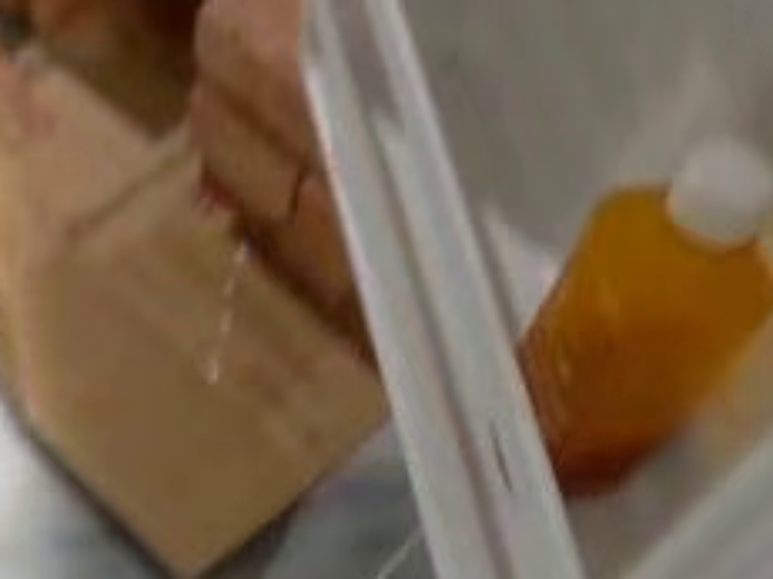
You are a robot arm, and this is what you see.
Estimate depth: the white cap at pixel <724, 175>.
412 mm
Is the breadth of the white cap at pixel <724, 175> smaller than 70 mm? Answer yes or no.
yes
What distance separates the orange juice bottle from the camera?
428 mm
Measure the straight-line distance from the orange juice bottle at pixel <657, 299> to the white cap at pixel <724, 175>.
44 mm
